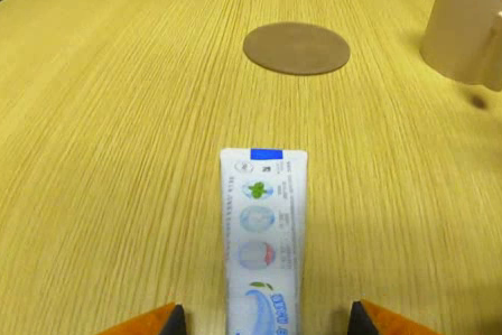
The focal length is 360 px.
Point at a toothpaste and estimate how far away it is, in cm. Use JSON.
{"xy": [262, 285], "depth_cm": 13.4}
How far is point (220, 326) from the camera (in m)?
0.143
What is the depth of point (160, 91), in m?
0.240
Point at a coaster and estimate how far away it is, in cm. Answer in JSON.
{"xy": [295, 48], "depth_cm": 27.9}
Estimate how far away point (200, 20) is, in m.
0.311
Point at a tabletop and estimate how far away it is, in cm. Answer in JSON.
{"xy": [30, 150], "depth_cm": 19.9}
